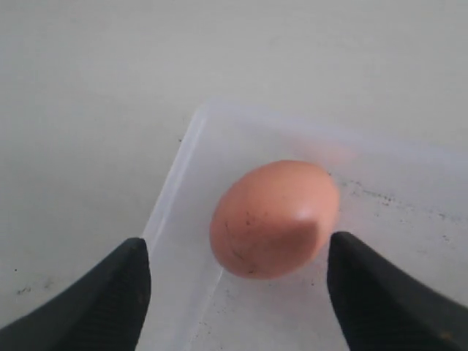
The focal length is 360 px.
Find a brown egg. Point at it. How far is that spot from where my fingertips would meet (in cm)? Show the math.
Where the fingertips would meet: pixel (237, 262), depth ≈ 12.0 cm
Brown egg: pixel (273, 219), depth ≈ 13.7 cm
Forward = object depth - fingertip depth = 13.7 - 12.0 = 1.7 cm
Right of the fingertips ≈ 1.4 cm
Down from the fingertips ≈ -1.1 cm
Distance = sqrt(forward^2 + right^2 + down^2) = sqrt(1.7^2 + 1.4^2 + (-1.1)^2) = 2.5 cm
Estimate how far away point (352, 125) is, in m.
0.18
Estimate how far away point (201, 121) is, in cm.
22.4
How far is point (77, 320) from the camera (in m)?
0.07
